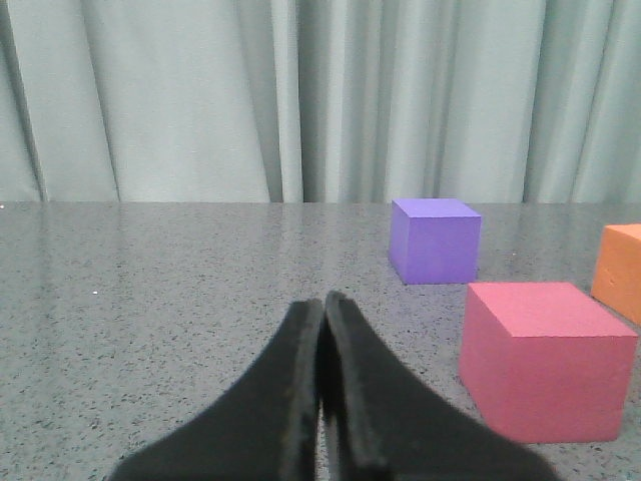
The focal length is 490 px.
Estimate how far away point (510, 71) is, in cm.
64.2
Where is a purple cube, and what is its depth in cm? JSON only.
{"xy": [436, 239], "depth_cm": 40.7}
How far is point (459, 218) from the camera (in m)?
0.40
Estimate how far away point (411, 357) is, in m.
0.31
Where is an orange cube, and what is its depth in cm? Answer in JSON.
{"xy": [621, 272], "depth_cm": 37.0}
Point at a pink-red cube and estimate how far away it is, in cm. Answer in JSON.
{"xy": [546, 359], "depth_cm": 22.7}
